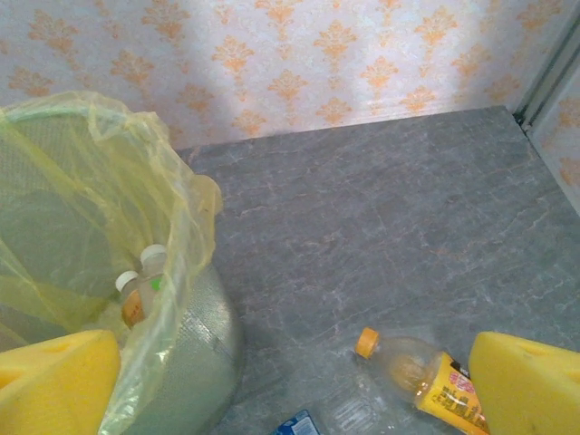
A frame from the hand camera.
From the camera's view, which side of the orange-capped juice bottle at (x=423, y=375) should I push, left or right, to slide it away from the white cap at (x=130, y=275)? -> left
Reading this image like a line of Arabic text, which would you reach first, the orange-capped juice bottle at (x=423, y=375) or the white cap at (x=130, y=275)? -> the orange-capped juice bottle
Reading the image line by line, starting at the top like a page of text, which of the orange-capped juice bottle at (x=423, y=375) or the white cap at (x=130, y=275) comes later? -> the orange-capped juice bottle
